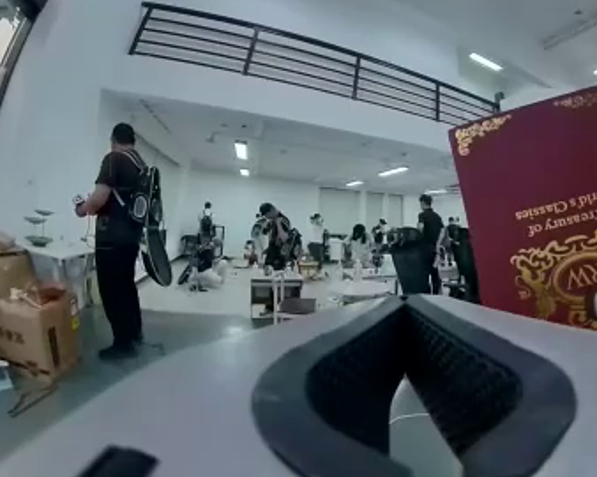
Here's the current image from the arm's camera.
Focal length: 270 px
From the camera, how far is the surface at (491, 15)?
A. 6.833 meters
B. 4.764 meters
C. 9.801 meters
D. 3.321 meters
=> D. 3.321 meters
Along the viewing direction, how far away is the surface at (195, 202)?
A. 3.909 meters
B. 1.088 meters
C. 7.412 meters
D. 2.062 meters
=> C. 7.412 meters
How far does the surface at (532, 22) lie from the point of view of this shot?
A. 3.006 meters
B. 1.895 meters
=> A. 3.006 meters
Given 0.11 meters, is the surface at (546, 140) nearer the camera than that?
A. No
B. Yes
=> A. No
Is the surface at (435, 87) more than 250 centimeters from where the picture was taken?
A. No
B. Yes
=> B. Yes
